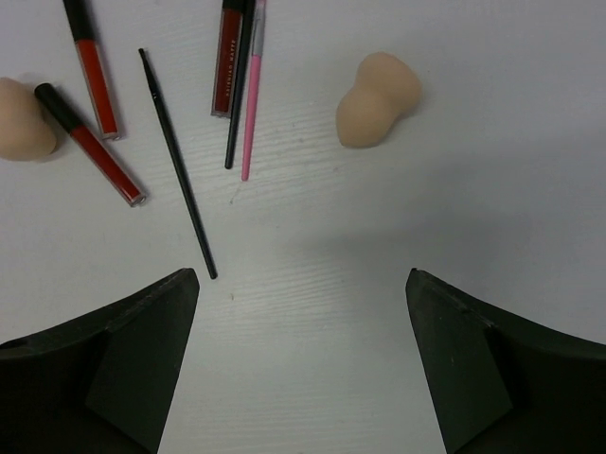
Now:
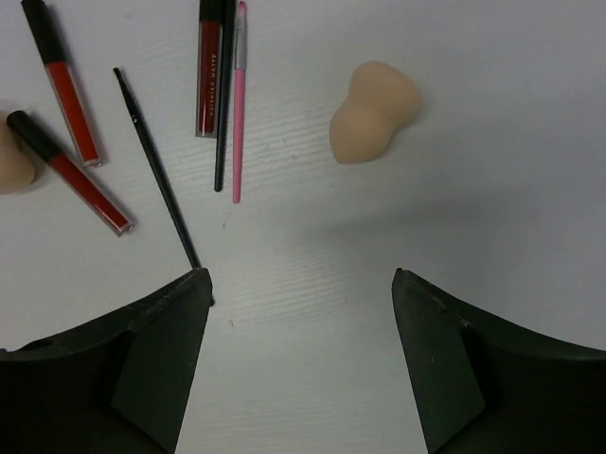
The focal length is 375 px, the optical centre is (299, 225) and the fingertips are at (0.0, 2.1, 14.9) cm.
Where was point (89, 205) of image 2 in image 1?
[105, 176]
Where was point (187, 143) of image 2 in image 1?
[203, 122]
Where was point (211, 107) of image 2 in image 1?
[227, 88]
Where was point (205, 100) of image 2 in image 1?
[223, 82]
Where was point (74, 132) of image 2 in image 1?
[97, 107]
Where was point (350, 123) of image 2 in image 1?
[355, 108]
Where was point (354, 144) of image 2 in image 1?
[359, 128]
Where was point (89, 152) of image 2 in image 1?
[109, 126]
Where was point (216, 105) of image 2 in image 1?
[232, 87]
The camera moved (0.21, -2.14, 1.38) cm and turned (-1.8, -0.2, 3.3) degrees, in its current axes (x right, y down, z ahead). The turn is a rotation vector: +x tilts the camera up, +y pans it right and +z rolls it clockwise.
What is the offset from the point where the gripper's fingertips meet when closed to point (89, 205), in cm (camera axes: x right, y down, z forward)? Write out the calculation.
Match in image 1: (105, 176)
Lens distortion: small
With the camera's turn undone = (105, 176) rotated by (1.8, 0.2, -3.3) degrees = (103, 175)
Disparity in y = 175 - 205 = -30 px
Pixels from centre = 175 - 225 = -50 px
Depth = (focal length * move down - pixels from centre * move ahead) / disparity = (375 * (-2.14) - (-50) * 1.38) / (-30) = (-802.5 - (-69)) / (-30) = -733.5 / (-30) = 24.4 cm
Right of the camera ≈ -13.9 cm
Down from the camera ≈ -1.3 cm
From the fingertips = (right, down, depth) - fingertips = (-13.9, -1.3, 24.4) - (0.0, 2.1, 14.9) = (-13.9, -3.4, 9.5) cm
Would closing now pinch that exact spot? no
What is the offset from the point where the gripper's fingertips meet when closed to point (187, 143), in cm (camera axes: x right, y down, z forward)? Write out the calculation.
Match in image 1: (203, 122)
Lens distortion: small
With the camera's turn undone = (203, 122) rotated by (1.8, 0.2, -3.3) degrees = (197, 115)
Disparity in y = 115 - 143 = -28 px
Pixels from centre = 115 - 225 = -110 px
Depth = (focal length * move down - pixels from centre * move ahead) / disparity = (375 * (-2.14) - (-110) * 1.38) / (-28) = (-802.5 - (-151.8)) / (-28) = -650.7 / (-28) = 23.2 cm
Right of the camera = (x - centre x) * depth / focal length = (187 - 299) * 23.2 / 375 = -6.9 cm
Down from the camera = (y - centre y) * depth / focal length = (143 - 225) * 23.2 / 375 = -5.1 cm
From the fingertips = (right, down, depth) - fingertips = (-6.9, -5.1, 23.2) - (0.0, 2.1, 14.9) = (-6.9, -7.2, 8.3) cm
Would closing now pinch that exact spot? no
